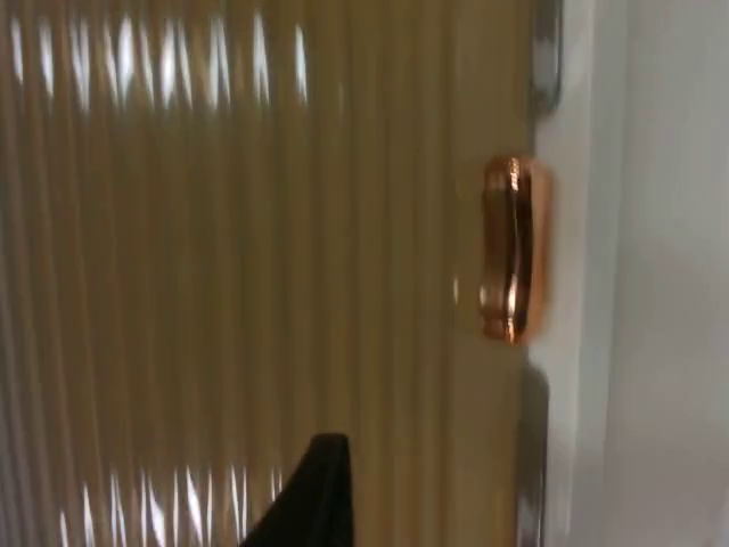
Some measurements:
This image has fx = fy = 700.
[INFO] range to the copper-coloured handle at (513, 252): 17.5 cm
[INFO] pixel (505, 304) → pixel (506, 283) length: 0.6 cm
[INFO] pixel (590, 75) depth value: 17.1 cm
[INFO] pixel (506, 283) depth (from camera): 17.7 cm
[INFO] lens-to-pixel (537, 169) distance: 17.2 cm
